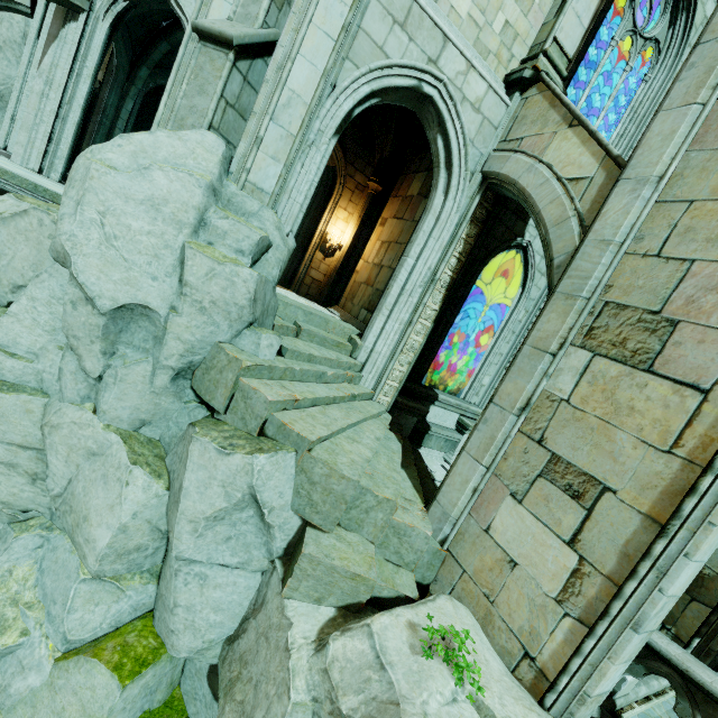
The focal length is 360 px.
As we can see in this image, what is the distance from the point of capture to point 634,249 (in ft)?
14.7

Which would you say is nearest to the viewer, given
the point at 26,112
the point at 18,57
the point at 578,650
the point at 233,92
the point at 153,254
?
the point at 578,650

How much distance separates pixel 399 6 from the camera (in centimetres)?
582

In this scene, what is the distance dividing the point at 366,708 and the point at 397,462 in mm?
3433

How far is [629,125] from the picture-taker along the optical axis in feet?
30.4

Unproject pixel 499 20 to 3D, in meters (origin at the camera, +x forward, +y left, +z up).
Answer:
(6.93, -2.72, 6.53)

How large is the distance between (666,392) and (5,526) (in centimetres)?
989

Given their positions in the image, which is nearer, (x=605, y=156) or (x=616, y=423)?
(x=616, y=423)

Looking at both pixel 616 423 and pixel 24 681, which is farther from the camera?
pixel 24 681

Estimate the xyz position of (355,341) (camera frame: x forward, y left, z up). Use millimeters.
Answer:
(8219, 90, 398)

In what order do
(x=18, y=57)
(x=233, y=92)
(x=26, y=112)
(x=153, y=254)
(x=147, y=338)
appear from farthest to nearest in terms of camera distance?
(x=18, y=57) → (x=26, y=112) → (x=233, y=92) → (x=147, y=338) → (x=153, y=254)

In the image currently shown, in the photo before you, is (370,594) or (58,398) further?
(58,398)

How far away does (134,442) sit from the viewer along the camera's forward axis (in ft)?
17.5

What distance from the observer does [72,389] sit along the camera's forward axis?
5148mm

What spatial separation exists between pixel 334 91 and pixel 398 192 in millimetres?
6172

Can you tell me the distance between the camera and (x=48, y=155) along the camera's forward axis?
990 cm

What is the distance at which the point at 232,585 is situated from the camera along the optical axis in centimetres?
498

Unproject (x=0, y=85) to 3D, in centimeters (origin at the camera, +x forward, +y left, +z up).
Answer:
(1590, 1587, 1210)

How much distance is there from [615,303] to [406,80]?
5.14 meters

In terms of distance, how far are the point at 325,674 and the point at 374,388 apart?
5.23 metres

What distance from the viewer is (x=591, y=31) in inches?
301

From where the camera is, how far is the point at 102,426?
17.0 ft

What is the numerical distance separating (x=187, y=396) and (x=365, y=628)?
406cm
